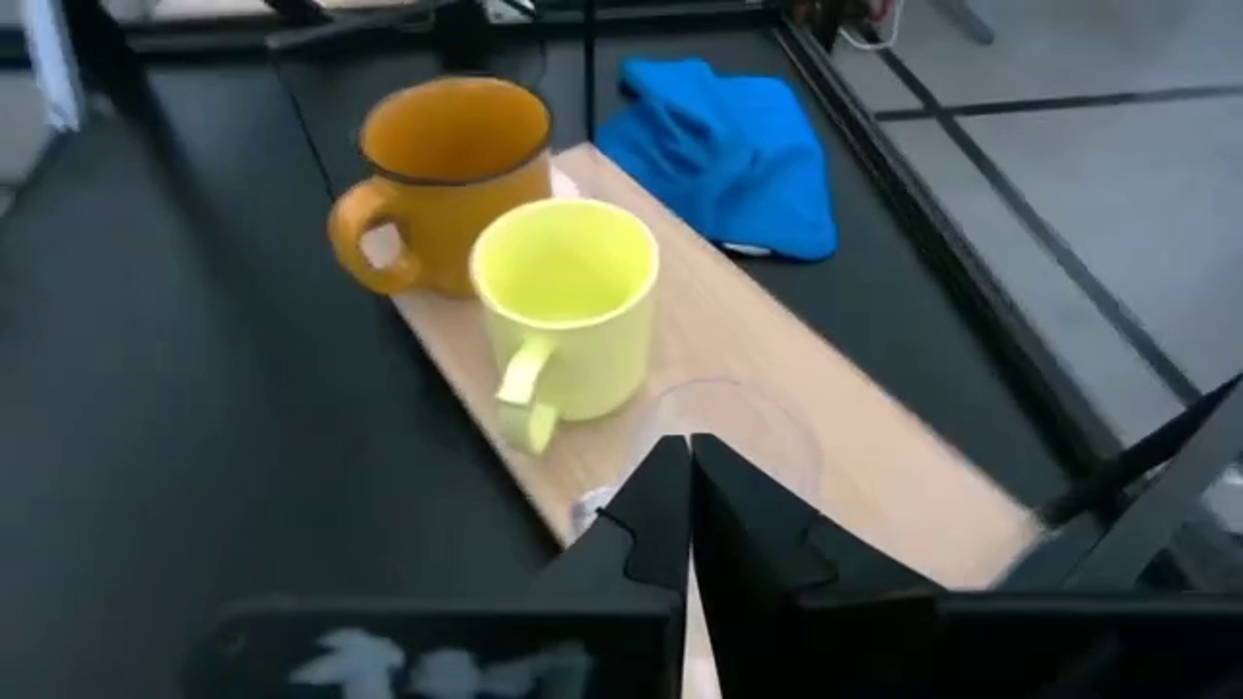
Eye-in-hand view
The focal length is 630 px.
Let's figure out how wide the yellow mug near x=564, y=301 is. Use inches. 3.0 in
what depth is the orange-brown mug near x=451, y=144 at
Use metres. 0.379 m
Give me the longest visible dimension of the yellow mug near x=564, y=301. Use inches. 4.4 in
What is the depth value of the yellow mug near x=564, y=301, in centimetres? 34.4 cm
